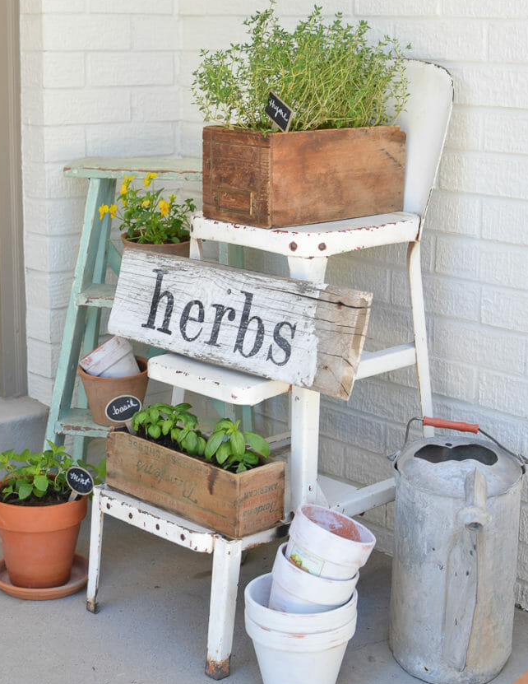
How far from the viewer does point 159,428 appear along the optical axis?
2.28 meters

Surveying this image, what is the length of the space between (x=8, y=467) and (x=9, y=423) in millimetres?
470

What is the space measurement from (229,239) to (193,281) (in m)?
0.13

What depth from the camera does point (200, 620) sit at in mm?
2398

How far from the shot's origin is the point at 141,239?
106 inches

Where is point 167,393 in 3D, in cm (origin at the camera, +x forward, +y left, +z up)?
(328, 32, -17)

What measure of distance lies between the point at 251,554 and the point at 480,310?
2.97 feet

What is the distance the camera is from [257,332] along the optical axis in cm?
211

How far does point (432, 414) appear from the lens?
8.05 feet

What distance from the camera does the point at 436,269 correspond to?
250 cm

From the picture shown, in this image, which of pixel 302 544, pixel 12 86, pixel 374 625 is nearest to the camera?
pixel 302 544

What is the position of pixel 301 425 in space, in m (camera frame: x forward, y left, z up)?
(2.13, -0.08, -0.18)

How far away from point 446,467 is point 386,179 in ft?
2.22

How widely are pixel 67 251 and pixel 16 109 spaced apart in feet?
1.42

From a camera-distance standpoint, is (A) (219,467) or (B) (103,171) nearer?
(A) (219,467)

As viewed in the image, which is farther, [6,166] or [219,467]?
[6,166]

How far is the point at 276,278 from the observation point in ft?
6.94

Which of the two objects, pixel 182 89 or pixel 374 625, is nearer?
pixel 374 625

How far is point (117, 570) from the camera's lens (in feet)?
8.63

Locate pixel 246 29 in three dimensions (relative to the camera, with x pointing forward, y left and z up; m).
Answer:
(2.85, 0.05, 0.89)

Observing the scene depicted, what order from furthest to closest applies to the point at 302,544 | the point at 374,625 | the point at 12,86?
the point at 12,86
the point at 374,625
the point at 302,544

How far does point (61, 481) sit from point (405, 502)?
91 cm

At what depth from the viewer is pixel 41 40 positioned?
9.17 ft
